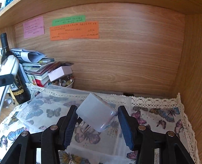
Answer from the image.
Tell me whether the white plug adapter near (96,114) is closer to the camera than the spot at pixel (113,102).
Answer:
Yes
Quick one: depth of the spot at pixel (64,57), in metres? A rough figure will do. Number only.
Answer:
0.40
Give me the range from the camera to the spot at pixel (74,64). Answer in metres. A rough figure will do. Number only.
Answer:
0.40
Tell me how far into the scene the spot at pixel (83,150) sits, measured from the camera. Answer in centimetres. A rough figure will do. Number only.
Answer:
19
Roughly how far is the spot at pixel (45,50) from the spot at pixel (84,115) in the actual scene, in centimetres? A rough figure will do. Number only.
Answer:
41
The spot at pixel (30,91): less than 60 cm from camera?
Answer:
Yes
